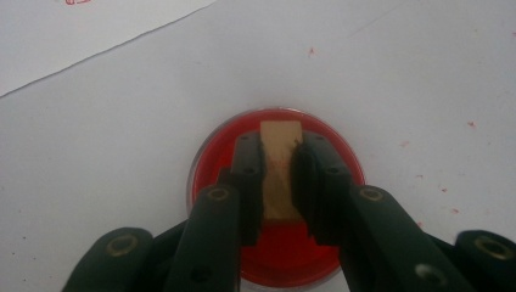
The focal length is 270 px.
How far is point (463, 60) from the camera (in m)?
0.166
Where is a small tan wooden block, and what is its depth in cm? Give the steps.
Pixel: (280, 132)
Opposite edges: (281, 121), (281, 220)
Size in pixels = 220 - 121 = 99 px
Physical size ≈ 3.6 cm
Distance = focal length × physical size / size in pixels = 270 × 3.6 / 99 = 9.8 cm
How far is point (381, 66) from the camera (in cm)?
15.7
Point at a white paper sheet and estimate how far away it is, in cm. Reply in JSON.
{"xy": [56, 32], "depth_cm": 13.7}
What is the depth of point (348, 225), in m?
0.070
